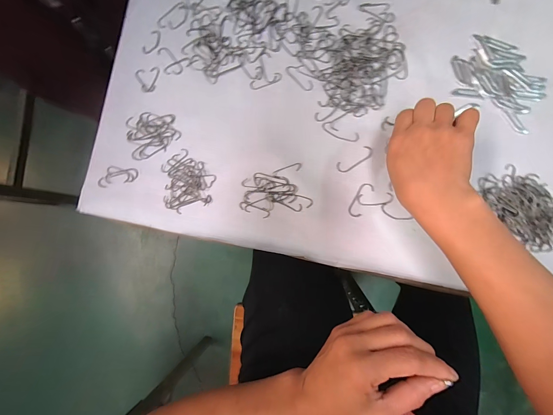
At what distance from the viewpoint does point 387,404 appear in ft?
0.67

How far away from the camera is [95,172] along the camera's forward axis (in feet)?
1.18

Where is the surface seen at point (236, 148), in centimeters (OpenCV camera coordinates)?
(-5.2, -7.8, 35.3)

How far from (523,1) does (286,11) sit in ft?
0.98

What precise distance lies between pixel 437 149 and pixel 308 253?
0.570 ft

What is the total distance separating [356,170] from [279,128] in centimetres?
11.3

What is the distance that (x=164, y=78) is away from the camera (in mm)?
372

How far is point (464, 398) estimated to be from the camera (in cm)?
36.8

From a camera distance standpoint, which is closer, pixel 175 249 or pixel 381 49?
pixel 381 49

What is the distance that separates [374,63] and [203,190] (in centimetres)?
27.6

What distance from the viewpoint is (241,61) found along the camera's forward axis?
36.5 centimetres

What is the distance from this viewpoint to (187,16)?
1.239ft

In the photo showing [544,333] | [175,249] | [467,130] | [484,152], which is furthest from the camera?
[175,249]

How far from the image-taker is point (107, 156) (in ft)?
1.20

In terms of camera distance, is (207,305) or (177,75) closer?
(177,75)

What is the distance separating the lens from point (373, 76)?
34.6 cm

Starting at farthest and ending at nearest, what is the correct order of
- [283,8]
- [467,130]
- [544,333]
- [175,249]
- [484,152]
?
[175,249]
[283,8]
[484,152]
[467,130]
[544,333]

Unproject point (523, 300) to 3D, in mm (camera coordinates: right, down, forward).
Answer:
(179, 68, 194)

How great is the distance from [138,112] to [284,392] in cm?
37.7

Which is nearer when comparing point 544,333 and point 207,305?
point 544,333

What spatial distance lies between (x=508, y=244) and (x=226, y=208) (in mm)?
281

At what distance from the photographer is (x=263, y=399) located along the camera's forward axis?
0.25 m

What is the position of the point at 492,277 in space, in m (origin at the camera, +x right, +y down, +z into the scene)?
(0.165, 0.053, 0.204)
